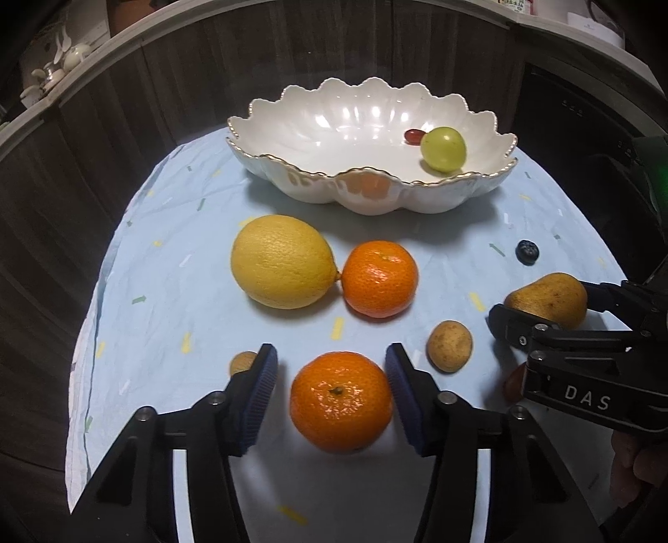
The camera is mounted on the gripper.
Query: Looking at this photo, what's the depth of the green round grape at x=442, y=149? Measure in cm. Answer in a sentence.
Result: The depth of the green round grape at x=442, y=149 is 19.9 cm.
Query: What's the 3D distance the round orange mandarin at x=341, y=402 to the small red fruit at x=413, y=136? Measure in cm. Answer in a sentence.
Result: The segment joining the round orange mandarin at x=341, y=402 and the small red fruit at x=413, y=136 has a length of 29.3 cm.
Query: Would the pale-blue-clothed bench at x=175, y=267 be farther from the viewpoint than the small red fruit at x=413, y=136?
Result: nope
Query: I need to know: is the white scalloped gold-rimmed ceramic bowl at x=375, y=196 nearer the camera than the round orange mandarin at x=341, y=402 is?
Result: nope
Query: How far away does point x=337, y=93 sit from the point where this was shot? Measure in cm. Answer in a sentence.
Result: Along the camera's viewing axis, point x=337, y=93 is 28.3 cm out.
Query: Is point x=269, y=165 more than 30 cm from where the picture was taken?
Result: nope
